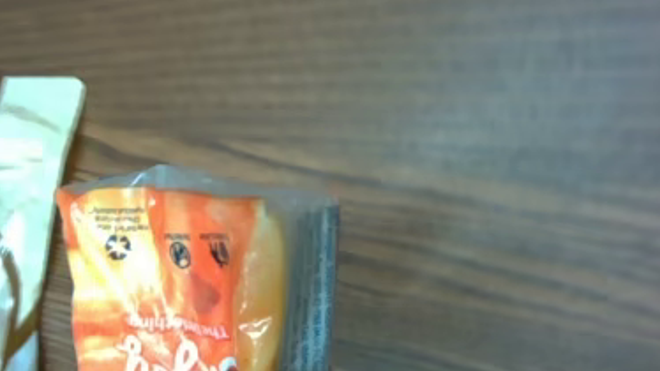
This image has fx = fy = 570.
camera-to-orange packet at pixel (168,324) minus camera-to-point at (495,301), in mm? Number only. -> -117
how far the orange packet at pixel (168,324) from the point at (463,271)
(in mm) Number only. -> 143
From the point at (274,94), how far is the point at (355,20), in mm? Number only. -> 44
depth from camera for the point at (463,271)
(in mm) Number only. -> 221
